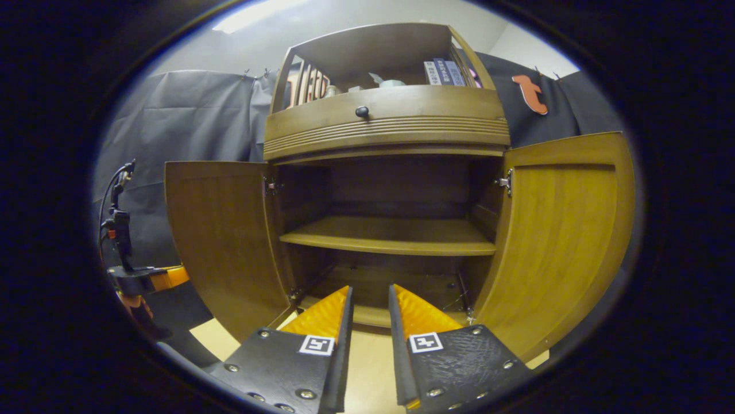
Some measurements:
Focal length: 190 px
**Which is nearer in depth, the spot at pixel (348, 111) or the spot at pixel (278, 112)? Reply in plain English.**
Of the spot at pixel (348, 111) and the spot at pixel (278, 112), the one in front from the camera's view is the spot at pixel (348, 111).

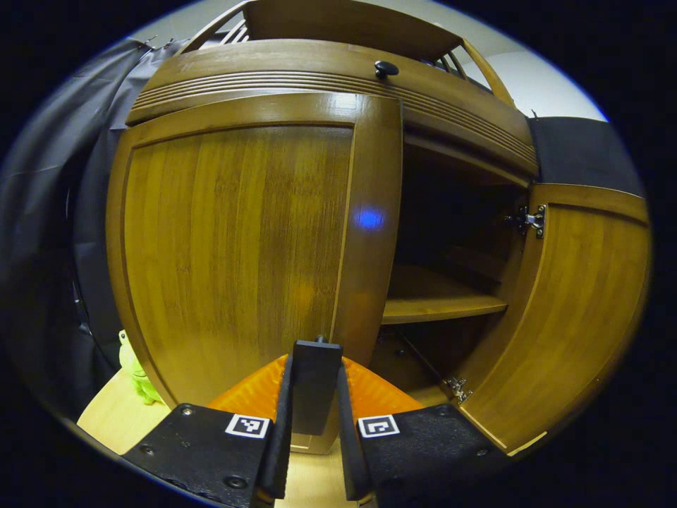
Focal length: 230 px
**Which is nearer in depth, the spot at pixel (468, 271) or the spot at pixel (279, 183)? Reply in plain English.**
Of the spot at pixel (468, 271) and the spot at pixel (279, 183), the one in front from the camera's view is the spot at pixel (279, 183).

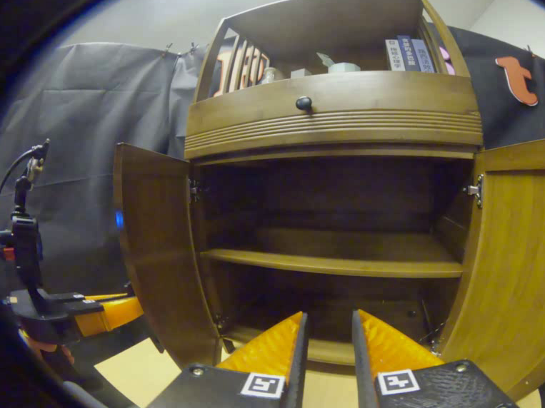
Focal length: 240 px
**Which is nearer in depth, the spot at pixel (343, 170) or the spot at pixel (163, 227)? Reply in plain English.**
Of the spot at pixel (343, 170) and the spot at pixel (163, 227), the one in front from the camera's view is the spot at pixel (163, 227).

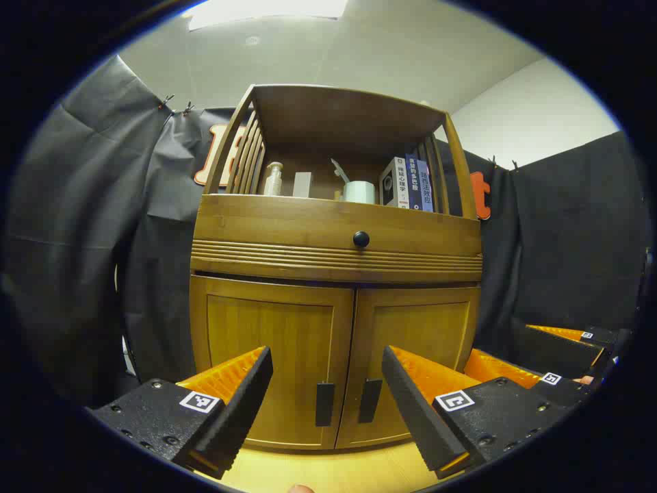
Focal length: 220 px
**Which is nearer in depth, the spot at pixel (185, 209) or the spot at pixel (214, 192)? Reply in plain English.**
Of the spot at pixel (185, 209) and the spot at pixel (214, 192), the one in front from the camera's view is the spot at pixel (214, 192).

